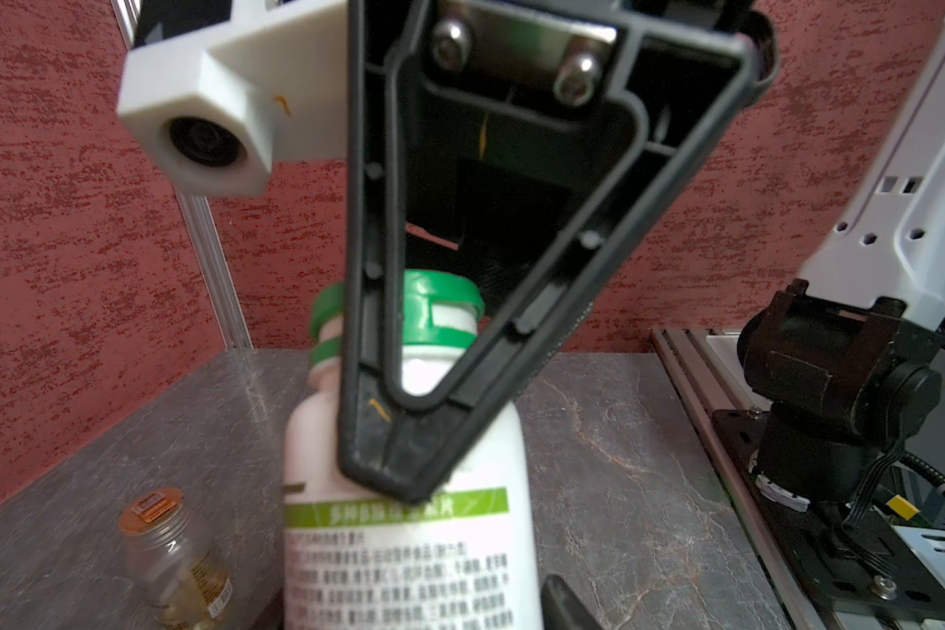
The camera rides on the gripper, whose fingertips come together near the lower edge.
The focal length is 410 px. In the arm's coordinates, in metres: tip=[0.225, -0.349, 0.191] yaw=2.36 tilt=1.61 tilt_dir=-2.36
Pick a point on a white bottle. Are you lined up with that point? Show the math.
White bottle: at (412, 592)
Spot straight below the gripper: (418, 604)
Gap right in the picture ~ 0.003 m
Gap up in the picture ~ -0.023 m (measured in the arm's xy plane; from this camera angle, the point appears above the landing spot)
Picture right, in the arm's axes = (cos(yaw), sin(yaw)) = (cos(2.36), sin(2.36)) = (-0.710, 0.704)
Picture up, in the arm's axes = (-sin(yaw), cos(yaw)) = (-0.704, -0.710)
Move = gap right * picture right + gap up * picture up = 0.003 * (-0.710, 0.704) + (-0.023) * (-0.704, -0.710) = (0.014, 0.018) m
Goal = tip + move = (0.225, -0.349) + (0.014, 0.018) = (0.239, -0.331) m
Length of the move = sqrt(0.014**2 + 0.018**2) = 0.023 m
Lined up (within 0.02 m)? 0.023 >= 0.02, so no
